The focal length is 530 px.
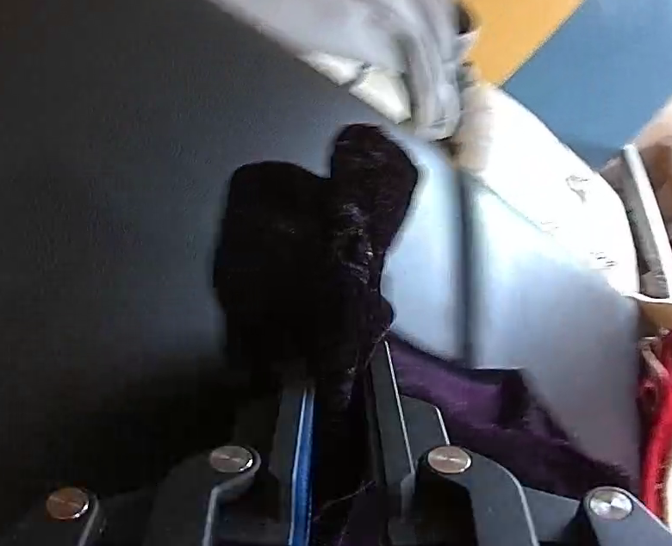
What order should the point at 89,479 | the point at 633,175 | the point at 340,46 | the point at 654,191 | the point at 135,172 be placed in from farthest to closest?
the point at 654,191 > the point at 633,175 > the point at 340,46 > the point at 135,172 > the point at 89,479

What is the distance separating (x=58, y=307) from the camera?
0.720 feet

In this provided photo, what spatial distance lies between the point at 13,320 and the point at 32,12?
0.202m

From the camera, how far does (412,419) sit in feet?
0.297

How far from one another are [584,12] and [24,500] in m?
1.071

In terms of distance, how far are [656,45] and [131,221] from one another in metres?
1.099

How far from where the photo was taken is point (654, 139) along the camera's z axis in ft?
4.469

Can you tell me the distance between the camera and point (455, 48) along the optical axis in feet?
2.506

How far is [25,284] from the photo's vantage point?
0.213m

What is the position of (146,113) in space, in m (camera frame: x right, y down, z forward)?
(-0.116, -0.094, 0.294)

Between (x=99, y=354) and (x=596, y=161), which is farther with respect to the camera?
(x=596, y=161)

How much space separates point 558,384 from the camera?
0.454 m

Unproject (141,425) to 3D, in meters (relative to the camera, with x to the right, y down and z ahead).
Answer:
(-0.088, 0.072, 0.223)

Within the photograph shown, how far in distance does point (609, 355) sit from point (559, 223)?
0.991 feet

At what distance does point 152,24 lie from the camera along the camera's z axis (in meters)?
0.325

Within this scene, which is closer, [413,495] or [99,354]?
[413,495]

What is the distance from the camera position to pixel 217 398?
253 mm

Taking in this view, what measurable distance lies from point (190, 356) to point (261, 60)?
241 mm

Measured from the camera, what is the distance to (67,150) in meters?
0.252

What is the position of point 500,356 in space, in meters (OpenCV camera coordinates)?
(0.133, 0.071, 0.415)

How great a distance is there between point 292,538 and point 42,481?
6.87 inches

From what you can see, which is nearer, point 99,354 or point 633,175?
point 99,354

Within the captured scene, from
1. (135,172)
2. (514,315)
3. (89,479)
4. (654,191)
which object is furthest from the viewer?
(654,191)
